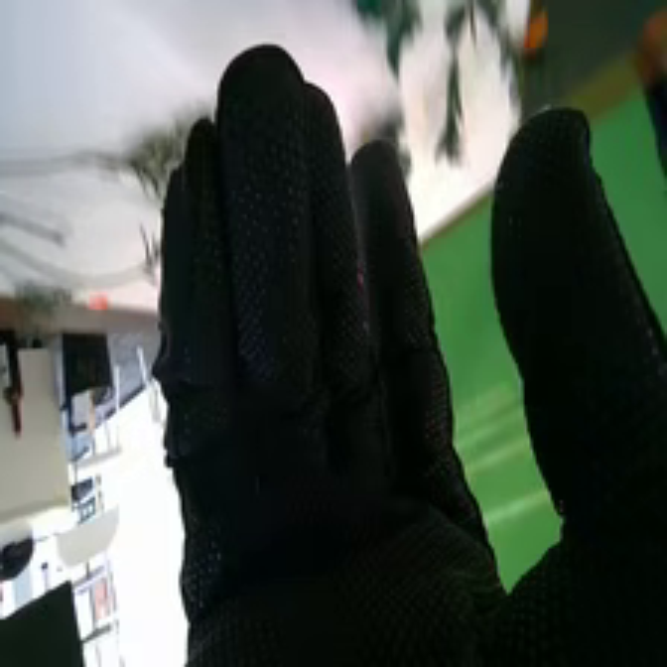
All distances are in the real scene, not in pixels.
[INFO] the spot at pixel [141, 614] → the spot at pixel [513, 55] length: 3.56 m
[INFO] d(the spot at pixel [141, 579], the spot at pixel [61, 427]): 1.42 m
[INFO] depth of the spot at pixel [141, 579]: 2.91 m
[INFO] Distance (the spot at pixel [102, 525], the spot at pixel [123, 567]): 0.79 m
[INFO] camera depth of the spot at pixel [141, 614]: 2.90 m
[INFO] the spot at pixel [513, 55] depth estimate: 0.25 m
[INFO] the spot at pixel [457, 105] z-depth: 0.27 m
